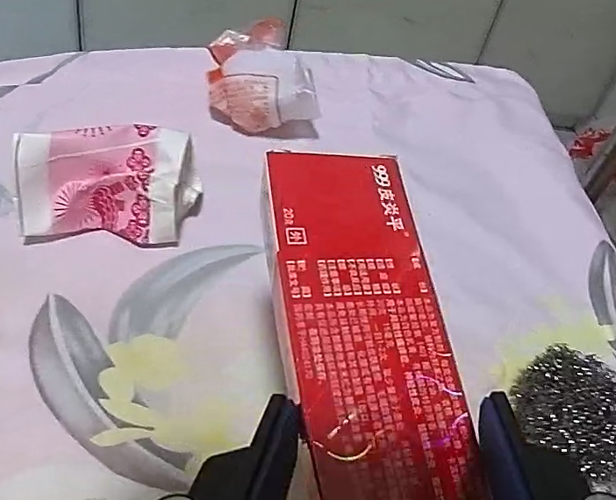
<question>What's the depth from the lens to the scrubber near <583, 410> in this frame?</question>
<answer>About 18.4cm.</answer>
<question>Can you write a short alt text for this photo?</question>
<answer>A gripper reaches around a printed red box on a floral cloth, with crumpled paper items and a metallic scouring pad nearby.</answer>
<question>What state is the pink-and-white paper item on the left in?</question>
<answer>Flattened and creased</answer>
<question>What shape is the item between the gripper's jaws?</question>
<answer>A long rectangular box</answer>
